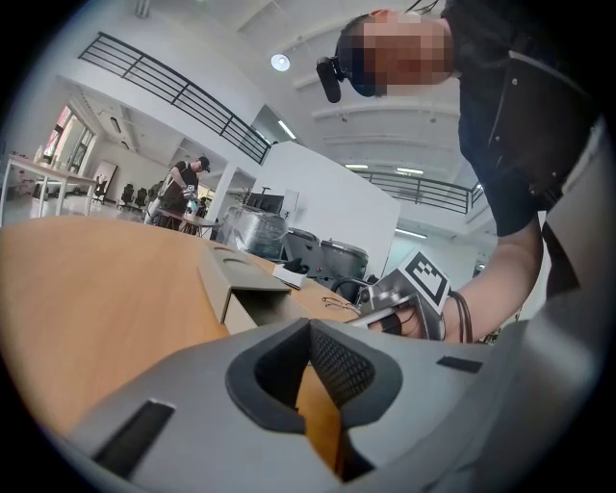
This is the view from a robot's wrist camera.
The z-distance from the camera to the box at (236, 278) is 0.24 m.
The camera sees pixel (397, 253) at a depth of 5.16 m.
From the camera's viewpoint, the closer of pixel (229, 254) and pixel (321, 116) is pixel (229, 254).
The depth of pixel (240, 170) is 4.53 m.
Between pixel (197, 139) and pixel (338, 116), the lens is nearest to pixel (197, 139).
The estimated distance from the box at (236, 278) to pixel (321, 116) is 8.25 m.
